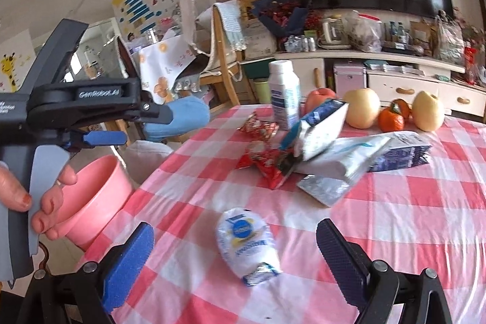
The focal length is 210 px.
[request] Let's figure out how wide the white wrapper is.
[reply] Approx. 0.057 m.
